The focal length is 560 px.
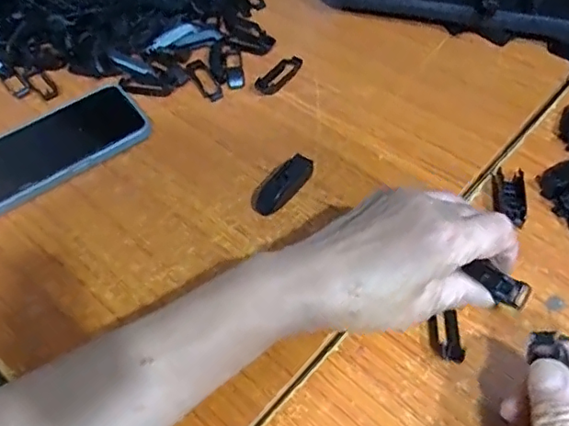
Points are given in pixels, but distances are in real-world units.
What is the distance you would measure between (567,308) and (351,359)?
0.468ft

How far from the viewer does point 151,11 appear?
1.783ft

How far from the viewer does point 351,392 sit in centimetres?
33.3

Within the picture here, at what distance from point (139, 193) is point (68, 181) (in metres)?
0.057

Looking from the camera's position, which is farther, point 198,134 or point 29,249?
point 198,134

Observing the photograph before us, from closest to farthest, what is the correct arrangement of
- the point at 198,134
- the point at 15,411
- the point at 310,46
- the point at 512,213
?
the point at 15,411 < the point at 512,213 < the point at 198,134 < the point at 310,46

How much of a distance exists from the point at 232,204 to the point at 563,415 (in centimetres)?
26.0

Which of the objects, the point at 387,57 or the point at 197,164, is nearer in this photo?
the point at 197,164

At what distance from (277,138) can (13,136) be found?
22.6 cm

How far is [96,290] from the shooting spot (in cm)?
39.3

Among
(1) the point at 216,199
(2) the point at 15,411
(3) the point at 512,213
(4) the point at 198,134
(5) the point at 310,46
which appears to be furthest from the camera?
(5) the point at 310,46

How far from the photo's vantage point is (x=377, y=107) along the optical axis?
49.3 cm

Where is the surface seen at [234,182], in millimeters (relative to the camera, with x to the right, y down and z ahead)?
(-39, -24, 440)

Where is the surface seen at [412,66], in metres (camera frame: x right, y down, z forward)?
(0.119, -0.136, 0.520)

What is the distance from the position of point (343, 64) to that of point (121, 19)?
217 mm

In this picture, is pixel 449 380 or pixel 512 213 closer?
pixel 449 380

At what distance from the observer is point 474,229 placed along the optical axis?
11.65 inches

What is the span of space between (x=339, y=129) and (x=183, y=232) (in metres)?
0.159

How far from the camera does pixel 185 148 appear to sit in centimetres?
47.7

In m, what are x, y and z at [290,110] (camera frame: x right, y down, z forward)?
(0.006, -0.090, 0.490)

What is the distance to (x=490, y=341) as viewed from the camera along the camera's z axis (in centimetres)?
34.6

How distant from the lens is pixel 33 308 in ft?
1.282

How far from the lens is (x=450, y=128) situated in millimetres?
469
